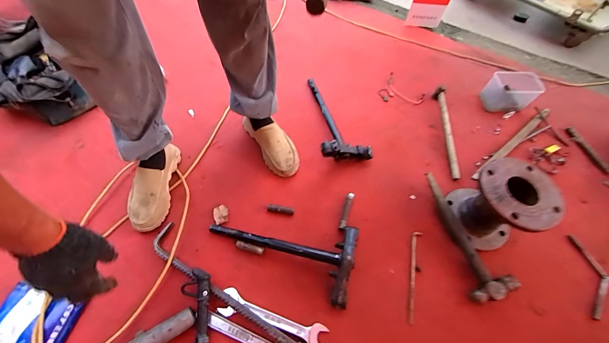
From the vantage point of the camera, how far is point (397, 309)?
702 mm

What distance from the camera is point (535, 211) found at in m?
0.61

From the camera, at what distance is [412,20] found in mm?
1462

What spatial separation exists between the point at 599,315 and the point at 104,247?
1.13 meters

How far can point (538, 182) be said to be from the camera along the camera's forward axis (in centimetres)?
66.0

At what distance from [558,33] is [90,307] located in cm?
233.5

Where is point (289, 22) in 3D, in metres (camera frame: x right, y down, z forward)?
(-0.073, -0.753, 1.387)

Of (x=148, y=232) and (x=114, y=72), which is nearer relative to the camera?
(x=114, y=72)

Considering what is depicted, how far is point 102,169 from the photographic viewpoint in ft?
3.09

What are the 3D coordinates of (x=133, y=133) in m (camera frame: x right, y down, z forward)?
(-0.430, -0.095, 0.689)

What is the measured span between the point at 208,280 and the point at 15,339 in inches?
16.24

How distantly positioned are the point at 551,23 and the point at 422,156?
140.8 centimetres

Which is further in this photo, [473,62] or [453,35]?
[453,35]

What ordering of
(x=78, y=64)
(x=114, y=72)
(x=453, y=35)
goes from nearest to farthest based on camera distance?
(x=78, y=64) → (x=114, y=72) → (x=453, y=35)

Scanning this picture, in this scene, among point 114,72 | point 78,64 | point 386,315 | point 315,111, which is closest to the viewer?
point 78,64

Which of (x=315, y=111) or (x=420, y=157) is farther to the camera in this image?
(x=315, y=111)

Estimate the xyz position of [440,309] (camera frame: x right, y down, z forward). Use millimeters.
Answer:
(339, 344, 686)

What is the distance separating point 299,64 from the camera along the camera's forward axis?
4.157ft

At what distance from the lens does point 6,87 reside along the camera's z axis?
833mm

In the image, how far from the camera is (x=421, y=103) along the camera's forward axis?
43.23 inches

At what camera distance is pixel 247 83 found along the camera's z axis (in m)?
0.75

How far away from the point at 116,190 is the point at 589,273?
4.468 ft

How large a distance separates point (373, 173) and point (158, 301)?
2.301ft
